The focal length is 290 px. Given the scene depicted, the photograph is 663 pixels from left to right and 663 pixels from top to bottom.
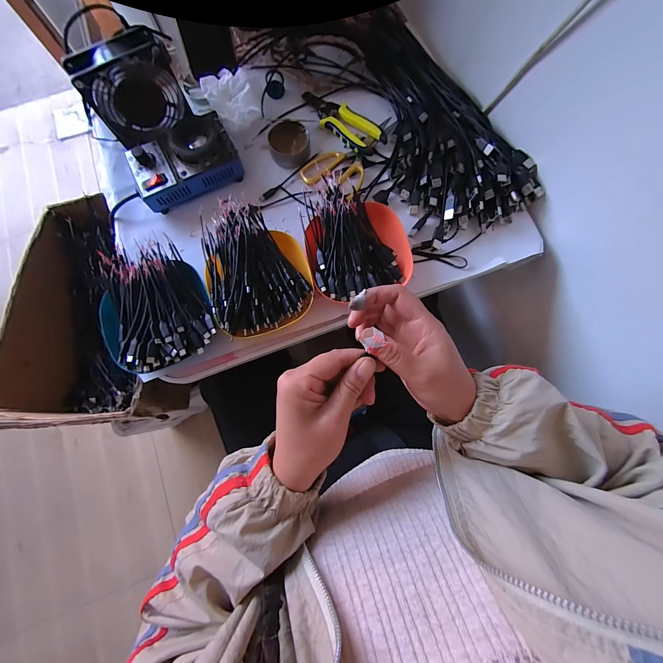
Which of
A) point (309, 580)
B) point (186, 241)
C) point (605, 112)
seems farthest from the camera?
point (186, 241)

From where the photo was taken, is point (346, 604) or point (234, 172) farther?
point (234, 172)

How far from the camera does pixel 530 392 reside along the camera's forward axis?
0.798ft

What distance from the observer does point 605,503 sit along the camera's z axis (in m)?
0.211

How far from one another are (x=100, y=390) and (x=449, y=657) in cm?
71.4

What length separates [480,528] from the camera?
0.674ft

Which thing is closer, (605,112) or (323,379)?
(323,379)

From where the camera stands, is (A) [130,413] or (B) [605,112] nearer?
(B) [605,112]

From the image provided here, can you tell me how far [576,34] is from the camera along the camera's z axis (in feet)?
1.005

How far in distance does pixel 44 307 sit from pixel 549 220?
36.24 inches

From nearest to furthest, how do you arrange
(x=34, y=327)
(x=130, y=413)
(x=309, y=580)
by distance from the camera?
1. (x=309, y=580)
2. (x=130, y=413)
3. (x=34, y=327)

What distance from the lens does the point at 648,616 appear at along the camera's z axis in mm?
140

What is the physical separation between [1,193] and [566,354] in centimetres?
172.9

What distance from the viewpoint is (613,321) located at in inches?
15.23

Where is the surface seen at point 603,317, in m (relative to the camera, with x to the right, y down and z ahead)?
(0.370, -0.019, 0.399)

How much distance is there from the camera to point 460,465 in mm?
262

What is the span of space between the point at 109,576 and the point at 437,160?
1.283 m

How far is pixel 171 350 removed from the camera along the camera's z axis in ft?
1.164

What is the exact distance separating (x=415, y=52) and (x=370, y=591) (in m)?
0.711

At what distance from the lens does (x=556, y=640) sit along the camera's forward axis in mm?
135

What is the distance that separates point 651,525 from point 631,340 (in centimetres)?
28.7

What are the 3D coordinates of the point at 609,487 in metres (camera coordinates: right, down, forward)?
(0.238, 0.134, 0.251)

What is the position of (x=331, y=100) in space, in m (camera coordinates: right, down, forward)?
(0.000, -0.387, 0.489)
